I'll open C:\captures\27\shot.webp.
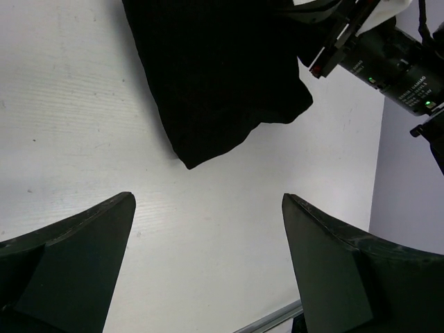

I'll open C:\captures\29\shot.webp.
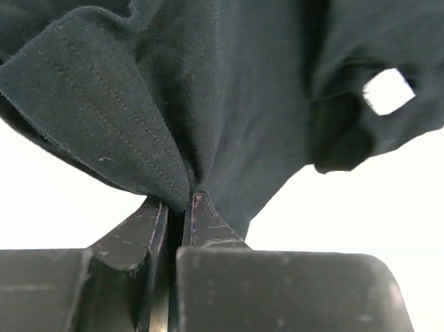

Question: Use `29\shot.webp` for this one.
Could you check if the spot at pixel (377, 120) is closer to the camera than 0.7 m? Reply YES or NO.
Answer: YES.

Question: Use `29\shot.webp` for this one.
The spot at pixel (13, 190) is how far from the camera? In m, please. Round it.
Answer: 0.23 m.

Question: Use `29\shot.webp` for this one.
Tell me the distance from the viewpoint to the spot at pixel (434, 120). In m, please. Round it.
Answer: 0.38 m.

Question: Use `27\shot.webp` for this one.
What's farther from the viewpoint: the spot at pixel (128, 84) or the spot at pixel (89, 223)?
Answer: The spot at pixel (128, 84).

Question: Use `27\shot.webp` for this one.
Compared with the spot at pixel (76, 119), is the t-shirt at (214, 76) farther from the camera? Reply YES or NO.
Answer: YES.

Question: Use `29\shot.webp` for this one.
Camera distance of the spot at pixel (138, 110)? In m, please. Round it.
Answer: 0.12 m.

